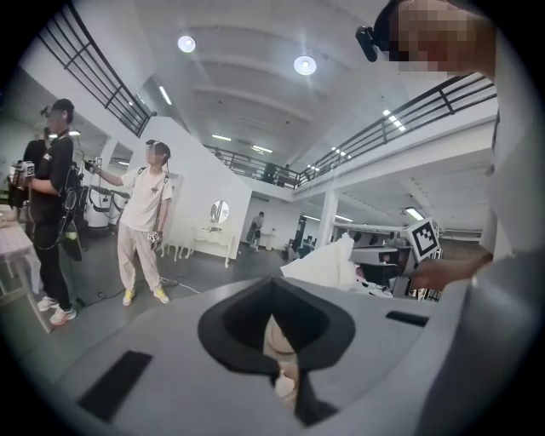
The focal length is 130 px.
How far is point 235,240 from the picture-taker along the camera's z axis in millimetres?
3318

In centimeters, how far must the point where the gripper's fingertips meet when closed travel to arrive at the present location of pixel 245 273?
306.9

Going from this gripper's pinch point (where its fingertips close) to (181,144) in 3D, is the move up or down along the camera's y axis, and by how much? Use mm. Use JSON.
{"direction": "up", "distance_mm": 1968}

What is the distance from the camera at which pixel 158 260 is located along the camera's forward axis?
6.620ft

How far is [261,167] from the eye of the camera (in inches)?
199.16

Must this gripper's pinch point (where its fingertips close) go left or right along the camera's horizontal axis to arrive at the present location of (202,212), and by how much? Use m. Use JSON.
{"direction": "left", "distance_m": 1.764}

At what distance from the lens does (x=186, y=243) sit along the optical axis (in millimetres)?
2896

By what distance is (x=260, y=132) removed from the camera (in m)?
5.766

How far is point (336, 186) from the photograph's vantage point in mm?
2729

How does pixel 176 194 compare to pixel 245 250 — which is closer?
pixel 176 194

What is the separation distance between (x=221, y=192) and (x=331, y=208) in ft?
9.071

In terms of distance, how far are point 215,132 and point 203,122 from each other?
93.6cm

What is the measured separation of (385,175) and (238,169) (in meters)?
4.695

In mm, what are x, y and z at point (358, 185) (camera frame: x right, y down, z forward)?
(1700, -581, 2185)

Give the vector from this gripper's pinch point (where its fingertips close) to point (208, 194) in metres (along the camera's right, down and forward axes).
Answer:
(-1.630, -0.583, 2.990)

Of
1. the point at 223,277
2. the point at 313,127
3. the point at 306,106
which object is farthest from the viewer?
the point at 313,127

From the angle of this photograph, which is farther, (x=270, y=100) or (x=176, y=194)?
(x=270, y=100)

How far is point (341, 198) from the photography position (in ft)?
11.461

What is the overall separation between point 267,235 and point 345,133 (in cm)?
546.8

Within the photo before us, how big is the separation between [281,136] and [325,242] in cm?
545.4

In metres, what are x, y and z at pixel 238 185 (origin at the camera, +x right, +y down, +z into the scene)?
(-0.892, -0.804, 3.347)

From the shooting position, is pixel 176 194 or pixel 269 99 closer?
pixel 176 194

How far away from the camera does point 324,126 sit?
4.498m

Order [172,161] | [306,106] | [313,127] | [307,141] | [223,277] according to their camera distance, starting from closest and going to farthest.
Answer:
[223,277] → [172,161] → [306,106] → [313,127] → [307,141]

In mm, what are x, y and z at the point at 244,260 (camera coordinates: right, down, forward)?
(-793, 1354, 3697)

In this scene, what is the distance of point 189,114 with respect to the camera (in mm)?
4397

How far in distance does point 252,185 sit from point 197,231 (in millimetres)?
2754
